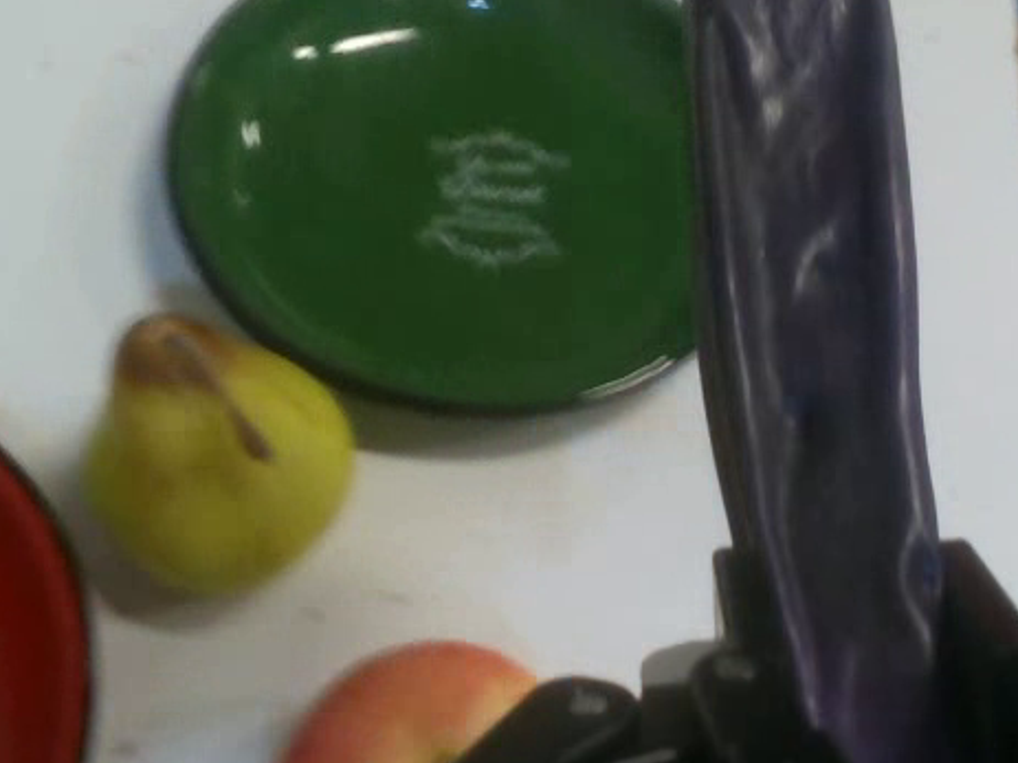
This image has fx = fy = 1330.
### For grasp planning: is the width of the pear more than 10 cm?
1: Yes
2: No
2

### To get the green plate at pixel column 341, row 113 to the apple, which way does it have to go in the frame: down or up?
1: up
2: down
2

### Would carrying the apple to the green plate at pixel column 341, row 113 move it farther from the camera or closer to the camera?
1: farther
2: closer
1

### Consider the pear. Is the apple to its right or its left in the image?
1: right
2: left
1

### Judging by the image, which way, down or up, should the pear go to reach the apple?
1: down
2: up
1

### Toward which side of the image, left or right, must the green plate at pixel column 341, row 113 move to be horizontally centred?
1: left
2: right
2

